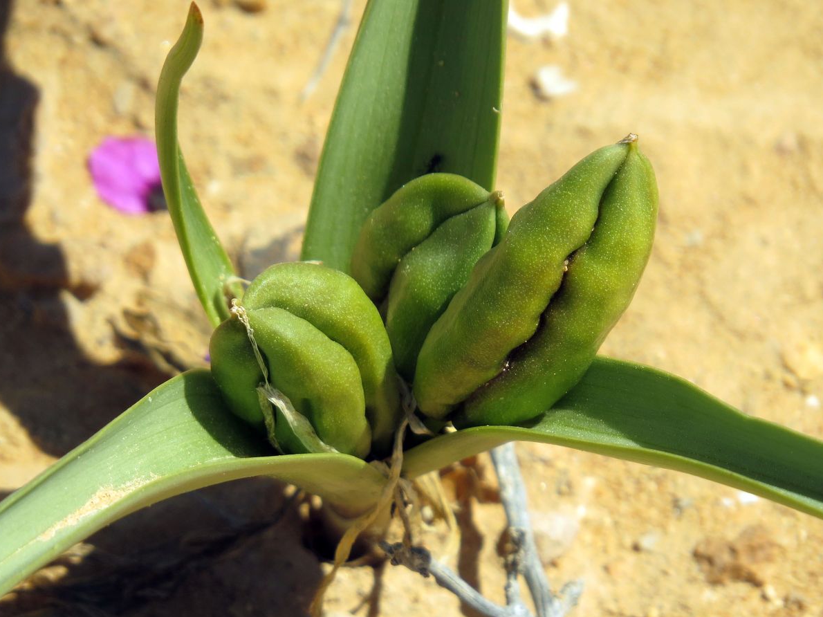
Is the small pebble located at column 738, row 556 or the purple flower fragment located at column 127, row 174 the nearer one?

The small pebble

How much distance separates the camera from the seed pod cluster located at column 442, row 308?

13.9 cm

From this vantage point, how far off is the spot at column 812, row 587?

18.3 cm

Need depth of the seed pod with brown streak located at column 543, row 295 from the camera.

12.6 cm

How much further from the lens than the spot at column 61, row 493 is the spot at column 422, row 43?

3.4 cm

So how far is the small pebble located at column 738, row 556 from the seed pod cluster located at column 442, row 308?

7.2 cm

